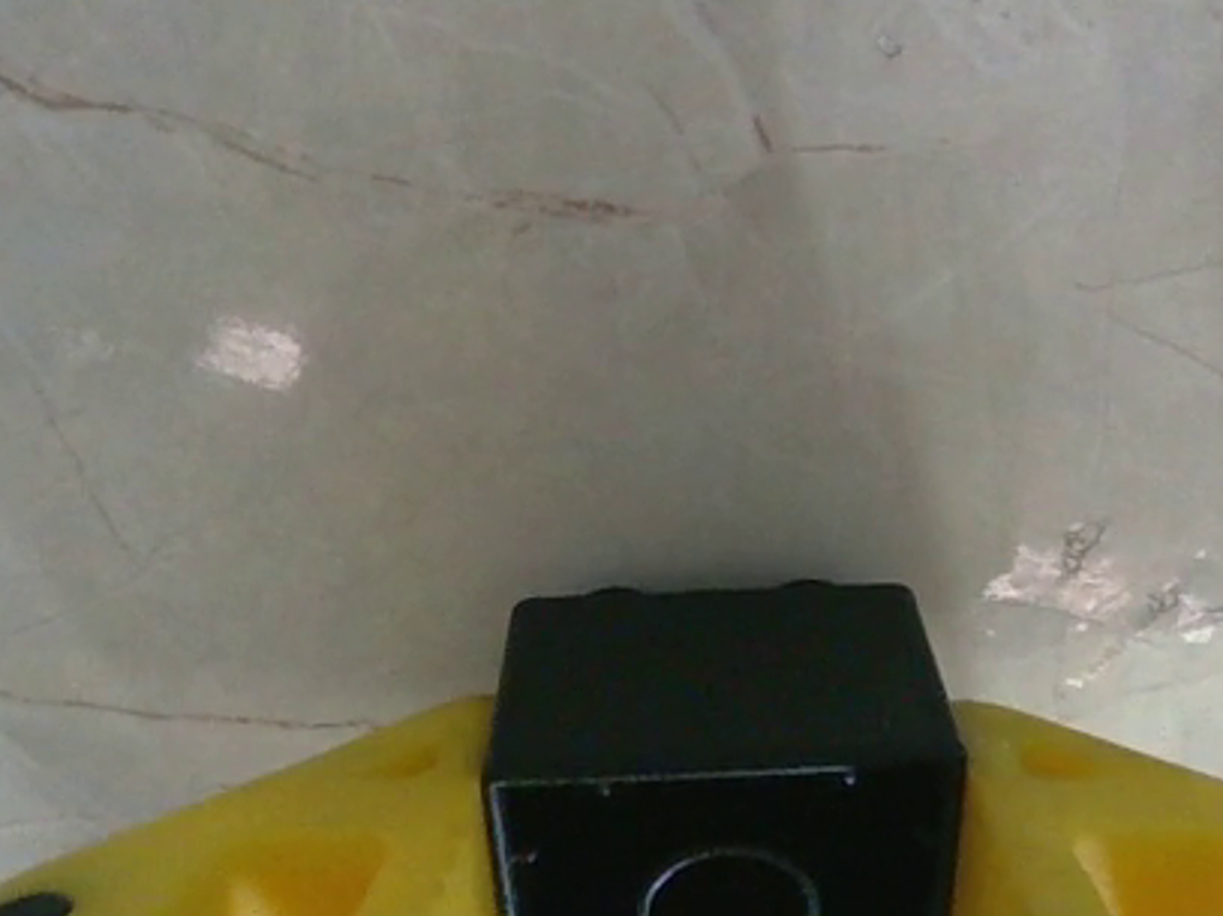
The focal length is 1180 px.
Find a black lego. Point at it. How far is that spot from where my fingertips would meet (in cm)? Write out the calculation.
Where the fingertips would meet: at (726, 768), depth ≈ 9.3 cm
Black lego: at (722, 725), depth ≈ 8.0 cm
Forward = object depth - fingertip depth = 8.0 - 9.3 = -1.3 cm
Right of the fingertips ≈ 0.0 cm
Down from the fingertips ≈ -0.8 cm
Total distance = sqrt(forward^2 + right^2 + down^2) = sqrt((-1.3)^2 + 0.0^2 + (-0.8)^2) = 1.5 cm
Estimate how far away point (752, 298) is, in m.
0.089
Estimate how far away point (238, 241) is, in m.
0.085
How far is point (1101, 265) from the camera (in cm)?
9.0
